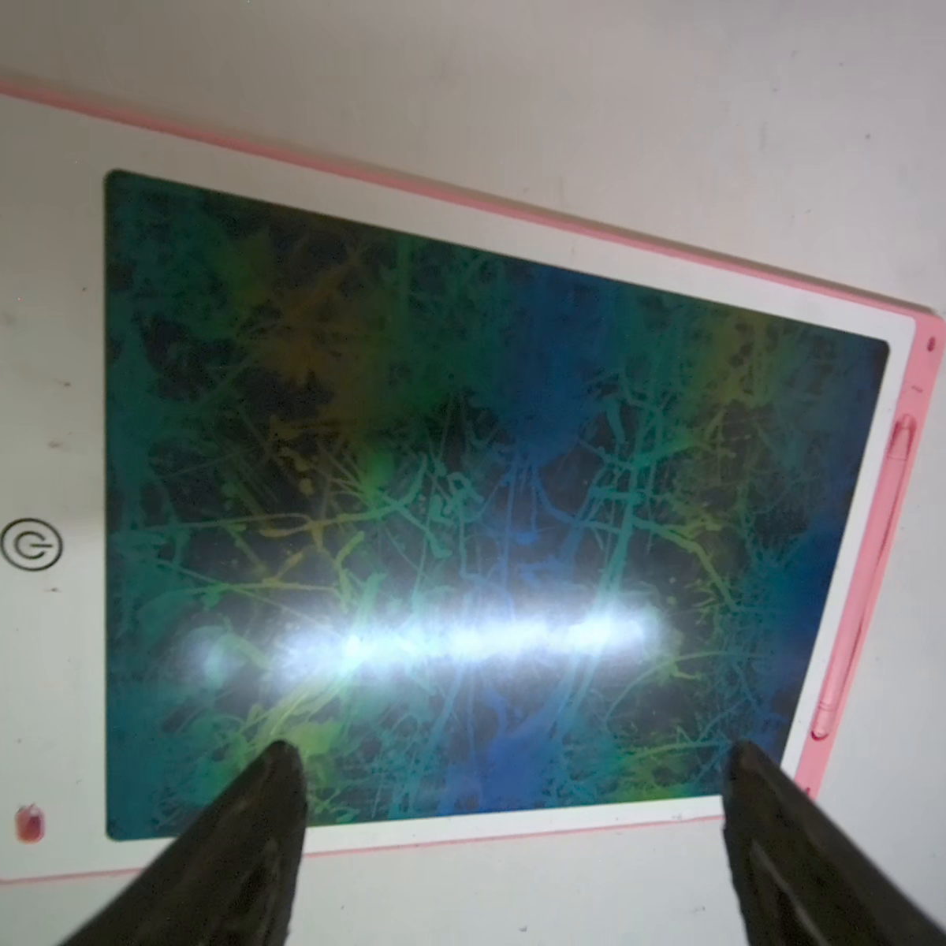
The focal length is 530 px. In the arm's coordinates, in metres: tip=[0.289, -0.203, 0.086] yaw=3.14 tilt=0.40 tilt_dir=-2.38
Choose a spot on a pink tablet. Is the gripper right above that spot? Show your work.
Pink tablet: pixel (481, 489)
Spot straight below the gripper: (444, 598)
Gap right in the image ≈ 0.012 m
Gap up in the image ≈ 0.031 m
Image right, in the arm's axes = (cos(yaw), sin(yaw)) = (cos(3.14), sin(3.14)) = (-1.000, 0.002)
Image up, in the arm's axes = (-sin(yaw), cos(yaw)) = (-0.002, -1.000)
Move = gap right × image right + gap up × image up = 0.012 × (-1.000, 0.002) + 0.031 × (-0.002, -1.000) = (-0.012, -0.031) m
Target = tip + move = (0.289, -0.203) + (-0.012, -0.031) = (0.277, -0.234) m
Length of the move = √((-0.012)² + (-0.031)²) = 0.033 m
Lined up (within 0.02 m)? 0.033 ≥ 0.02, so no
